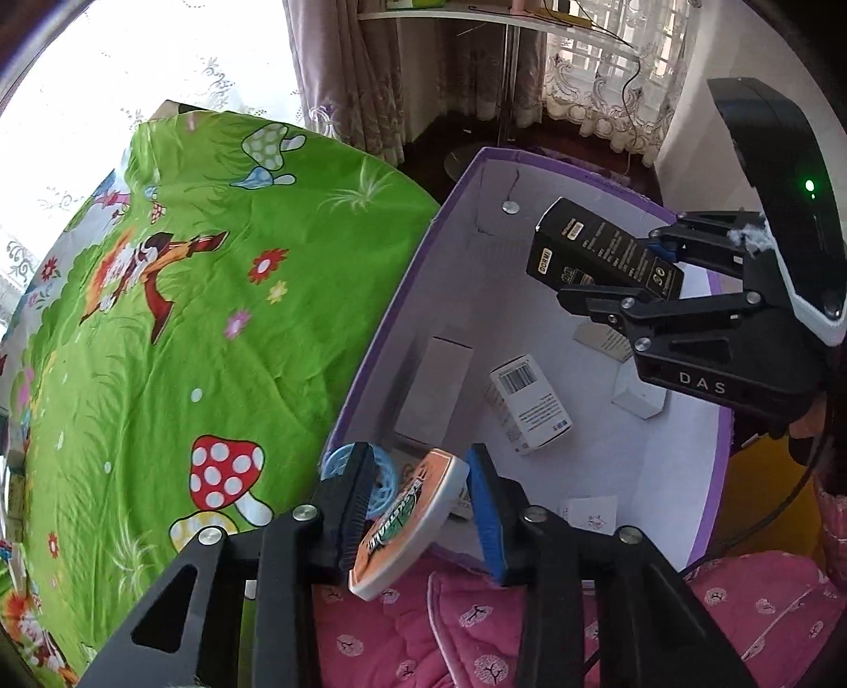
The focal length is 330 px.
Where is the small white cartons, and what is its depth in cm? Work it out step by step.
Location: (530, 405)
Edge pixels: (499, 420), (552, 388)
Size in the image = √((552 - 499)² + (420 - 388)²) = 62 px
Physical size ≈ 4.8 cm
Depth = focal length · physical size / size in the image = 330 · 4.8 / 62 = 25.5 cm
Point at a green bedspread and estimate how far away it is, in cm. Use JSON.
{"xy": [186, 318], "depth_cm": 19.7}
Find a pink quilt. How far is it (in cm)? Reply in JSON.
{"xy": [487, 637], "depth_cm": 13.5}
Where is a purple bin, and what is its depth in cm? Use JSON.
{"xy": [371, 360], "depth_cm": 17.5}
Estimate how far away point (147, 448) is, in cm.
16.1
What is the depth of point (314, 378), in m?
0.171
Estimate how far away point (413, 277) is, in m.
0.198
